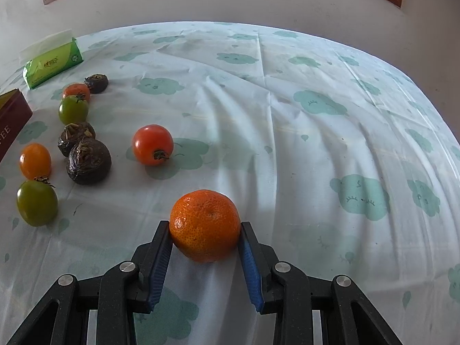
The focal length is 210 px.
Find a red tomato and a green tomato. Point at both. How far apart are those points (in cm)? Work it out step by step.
Red tomato: pixel (152, 140), depth ≈ 14.8 cm
Green tomato: pixel (36, 197), depth ≈ 11.6 cm
Offset in the image plane ≈ 9.3 cm
Depth offset = 14.8 - 11.6 = 3.2 cm
Total distance = sqrt(offset in the image plane^2 + depth offset^2) = sqrt(9.3^2 + 3.2^2) = 9.8 cm
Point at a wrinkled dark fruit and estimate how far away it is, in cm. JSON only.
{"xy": [89, 158], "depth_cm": 14.5}
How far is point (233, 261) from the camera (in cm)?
11.8
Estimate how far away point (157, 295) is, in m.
0.076
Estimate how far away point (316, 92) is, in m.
0.227
